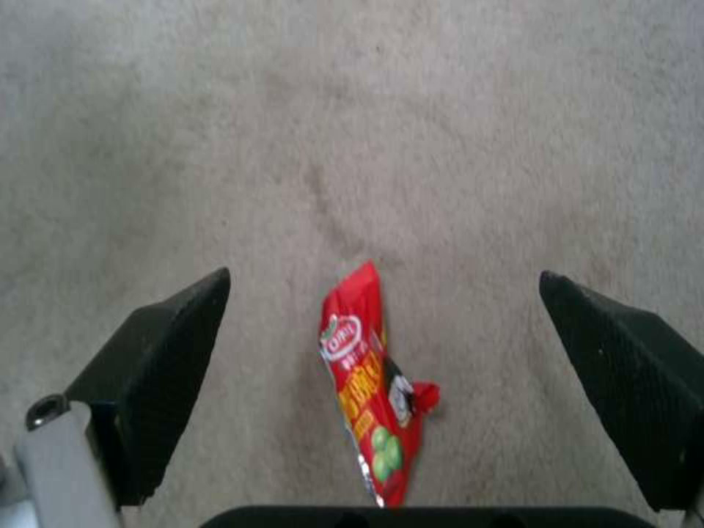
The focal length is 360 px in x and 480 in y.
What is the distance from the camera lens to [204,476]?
0.477 ft

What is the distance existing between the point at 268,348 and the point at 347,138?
3.71 inches

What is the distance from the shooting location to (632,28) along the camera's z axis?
21.8cm

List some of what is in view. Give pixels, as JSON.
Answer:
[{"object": "red snack wrapper", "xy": [370, 381]}]

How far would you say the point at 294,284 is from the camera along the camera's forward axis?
0.169 m

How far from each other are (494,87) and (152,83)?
20.4 centimetres

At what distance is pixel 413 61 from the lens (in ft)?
0.702

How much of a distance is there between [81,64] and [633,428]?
30.2cm

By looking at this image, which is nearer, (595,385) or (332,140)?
(595,385)

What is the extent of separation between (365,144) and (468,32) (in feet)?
0.302

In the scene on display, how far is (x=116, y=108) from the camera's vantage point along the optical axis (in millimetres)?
209

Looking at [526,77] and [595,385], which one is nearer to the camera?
[595,385]

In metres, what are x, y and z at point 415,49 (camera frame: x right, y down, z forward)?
(0.039, -0.098, 0.217)

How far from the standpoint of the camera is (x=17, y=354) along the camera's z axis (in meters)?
0.161

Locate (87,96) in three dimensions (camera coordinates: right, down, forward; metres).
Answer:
(-0.160, -0.076, 0.213)

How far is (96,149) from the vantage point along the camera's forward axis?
0.654 feet

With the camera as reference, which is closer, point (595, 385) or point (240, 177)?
point (595, 385)

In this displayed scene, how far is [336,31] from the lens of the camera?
22.6 cm
